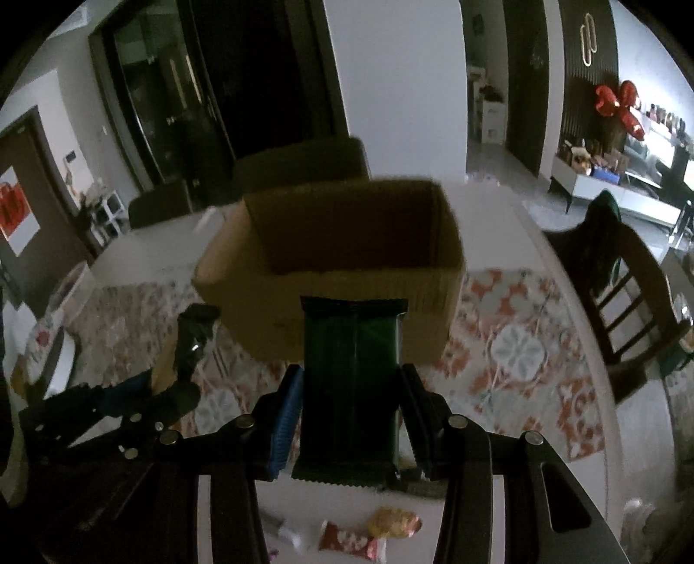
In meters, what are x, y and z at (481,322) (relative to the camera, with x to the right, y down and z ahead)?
(0.163, 0.030, 0.307)

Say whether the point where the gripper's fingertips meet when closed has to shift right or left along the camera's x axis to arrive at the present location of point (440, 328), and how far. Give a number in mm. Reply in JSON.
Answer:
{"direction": "right", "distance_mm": 74}

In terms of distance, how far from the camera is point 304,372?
0.12 m

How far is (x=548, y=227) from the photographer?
149.0 cm

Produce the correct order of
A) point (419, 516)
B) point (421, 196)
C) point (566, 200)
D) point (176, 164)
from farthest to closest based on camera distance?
point (566, 200) → point (176, 164) → point (421, 196) → point (419, 516)

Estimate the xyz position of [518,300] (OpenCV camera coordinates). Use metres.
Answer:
(0.230, 0.002, 0.317)

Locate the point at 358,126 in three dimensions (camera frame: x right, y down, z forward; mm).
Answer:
(33, -828, 1095)

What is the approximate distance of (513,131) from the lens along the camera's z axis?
221.2 cm

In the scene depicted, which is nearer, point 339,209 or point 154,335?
point 339,209

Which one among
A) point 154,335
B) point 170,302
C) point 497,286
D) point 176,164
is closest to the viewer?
point 497,286

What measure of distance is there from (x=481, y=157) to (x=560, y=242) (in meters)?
2.56

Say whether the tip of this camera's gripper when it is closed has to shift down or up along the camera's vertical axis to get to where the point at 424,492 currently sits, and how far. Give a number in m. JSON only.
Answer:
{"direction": "down", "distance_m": 0.139}

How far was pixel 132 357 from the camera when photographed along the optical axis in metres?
0.35

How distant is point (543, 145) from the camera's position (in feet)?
5.58

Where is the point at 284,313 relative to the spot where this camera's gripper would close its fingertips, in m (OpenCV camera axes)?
(-0.058, -0.024, 0.093)

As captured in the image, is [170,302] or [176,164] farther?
[176,164]

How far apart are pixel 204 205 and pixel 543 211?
2.57m

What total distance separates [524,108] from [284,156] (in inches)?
111.86

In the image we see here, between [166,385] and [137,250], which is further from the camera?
[137,250]

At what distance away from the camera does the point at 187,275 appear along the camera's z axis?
472 millimetres

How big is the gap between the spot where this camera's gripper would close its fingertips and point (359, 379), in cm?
1.6

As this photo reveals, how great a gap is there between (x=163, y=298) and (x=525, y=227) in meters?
0.72

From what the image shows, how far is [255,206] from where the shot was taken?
0.982 feet

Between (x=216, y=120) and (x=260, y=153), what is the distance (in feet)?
3.27

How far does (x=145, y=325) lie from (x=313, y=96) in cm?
129.3

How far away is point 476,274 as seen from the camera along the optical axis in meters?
0.36

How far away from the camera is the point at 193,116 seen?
1.12 m
